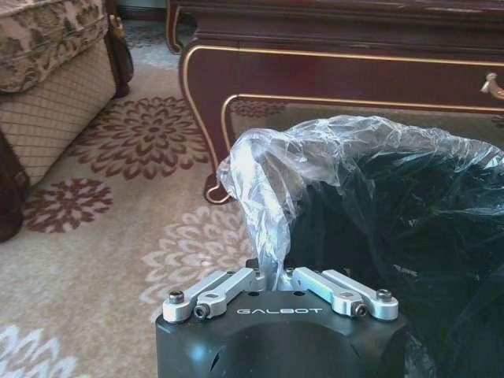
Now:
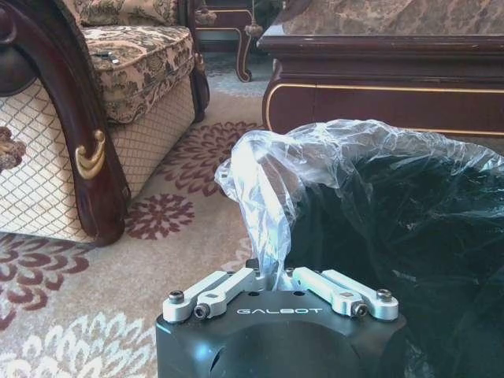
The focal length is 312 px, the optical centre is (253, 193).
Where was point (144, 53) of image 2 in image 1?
[29, 3]
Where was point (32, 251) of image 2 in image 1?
out of view
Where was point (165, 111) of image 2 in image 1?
[73, 81]
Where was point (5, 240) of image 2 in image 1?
out of view
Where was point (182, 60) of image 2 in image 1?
[88, 19]
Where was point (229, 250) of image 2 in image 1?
[152, 239]
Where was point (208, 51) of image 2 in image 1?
[135, 19]
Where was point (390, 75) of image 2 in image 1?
[319, 38]
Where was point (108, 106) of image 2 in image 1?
out of view
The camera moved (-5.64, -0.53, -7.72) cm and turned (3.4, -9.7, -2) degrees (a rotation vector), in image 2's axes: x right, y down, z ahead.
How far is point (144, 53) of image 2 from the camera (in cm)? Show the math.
In image 1: (29, 3)
Lens distortion: small
Corrected for the turn = (29, 3) rotated by (-3.4, 9.7, 2) degrees = (112, 38)
Parallax in x = 112 - 144 = -32 px
Pixels from centre = 112 - 253 = -141 px
Depth = (focal length * move right - pixels from centre * move ahead) / parallax = (312 * (-5.64) - (-141) * (-7.72)) / (-32) = (-1759.68 - 1088.52) / (-32) = -2848.2 / (-32) = 89.0 cm
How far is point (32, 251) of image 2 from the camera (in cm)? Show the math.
In image 1: out of view, so can't triangulate
Depth by eye: about 88.6 cm
